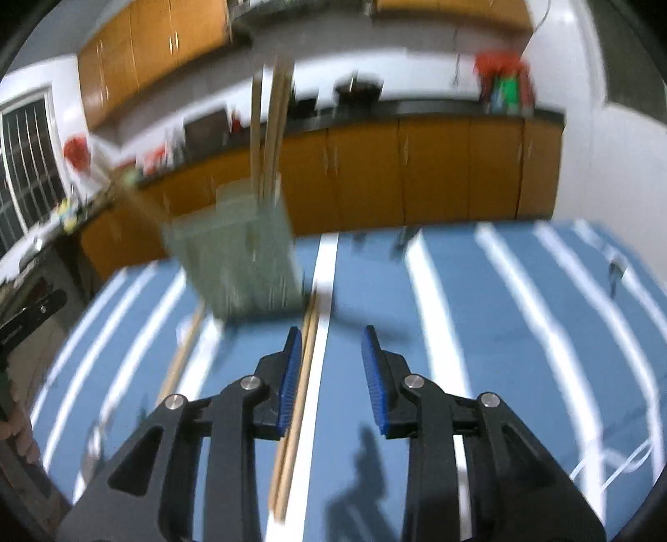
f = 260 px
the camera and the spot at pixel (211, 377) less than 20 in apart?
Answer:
yes
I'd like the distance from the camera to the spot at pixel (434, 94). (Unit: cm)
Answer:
139.9 cm
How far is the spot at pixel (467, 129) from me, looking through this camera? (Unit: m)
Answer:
1.083 m
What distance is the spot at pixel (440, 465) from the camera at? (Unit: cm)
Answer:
4.5 cm
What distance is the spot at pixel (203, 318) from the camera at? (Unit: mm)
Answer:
312 mm
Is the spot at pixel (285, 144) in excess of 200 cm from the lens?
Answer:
no
